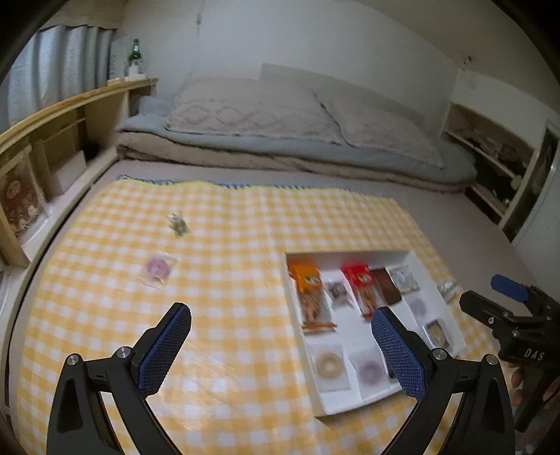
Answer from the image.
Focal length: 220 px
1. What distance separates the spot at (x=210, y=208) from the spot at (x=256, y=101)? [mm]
573
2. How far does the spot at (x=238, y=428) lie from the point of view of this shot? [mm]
211
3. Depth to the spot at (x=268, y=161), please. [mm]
778
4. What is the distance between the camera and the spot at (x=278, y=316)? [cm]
35.5
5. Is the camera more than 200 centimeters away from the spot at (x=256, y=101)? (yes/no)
no
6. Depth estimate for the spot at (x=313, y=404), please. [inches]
9.6
